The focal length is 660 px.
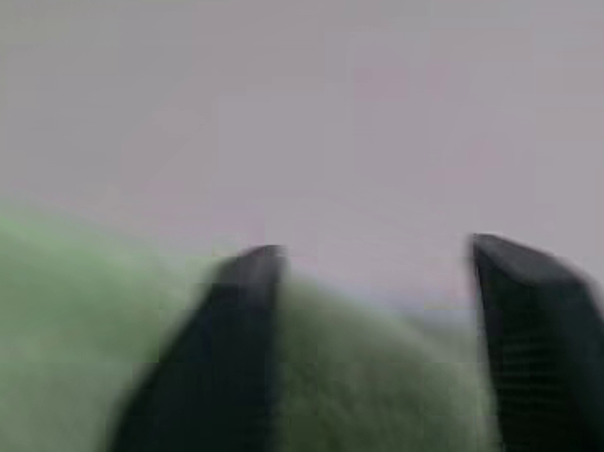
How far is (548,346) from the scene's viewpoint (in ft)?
0.241

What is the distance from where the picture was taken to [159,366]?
0.074 meters

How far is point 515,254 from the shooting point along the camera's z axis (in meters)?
0.093

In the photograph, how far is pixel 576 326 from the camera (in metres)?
0.074

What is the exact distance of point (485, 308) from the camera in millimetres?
88

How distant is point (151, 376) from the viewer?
73 millimetres
